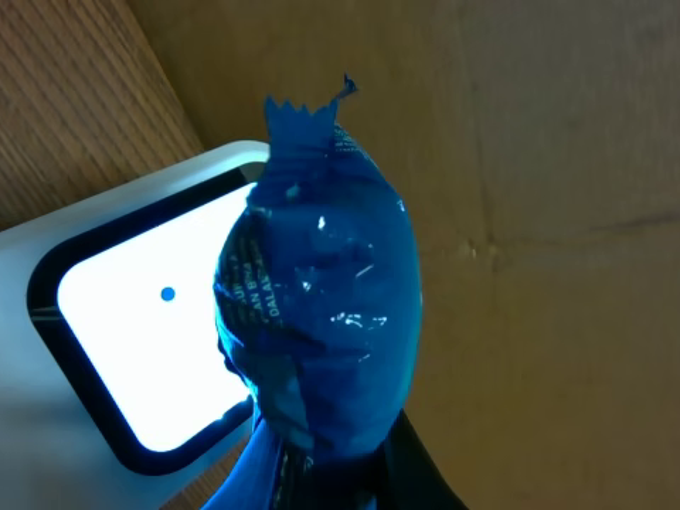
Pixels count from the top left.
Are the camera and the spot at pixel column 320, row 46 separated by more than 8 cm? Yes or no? Yes
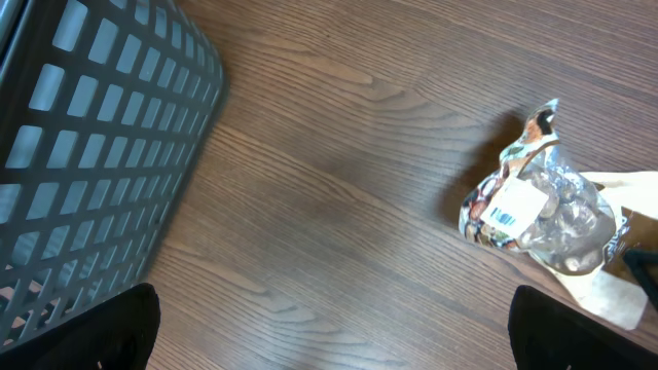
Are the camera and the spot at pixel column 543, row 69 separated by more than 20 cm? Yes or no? Yes
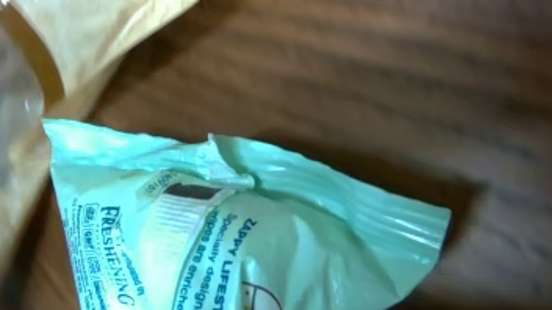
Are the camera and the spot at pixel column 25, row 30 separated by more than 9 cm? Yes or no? Yes
